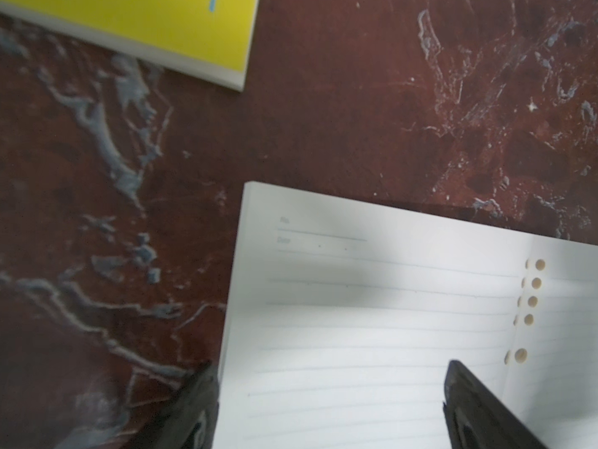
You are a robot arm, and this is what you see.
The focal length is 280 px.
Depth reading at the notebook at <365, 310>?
Approx. 11.8 centimetres
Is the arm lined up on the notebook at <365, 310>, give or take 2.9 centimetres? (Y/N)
Y
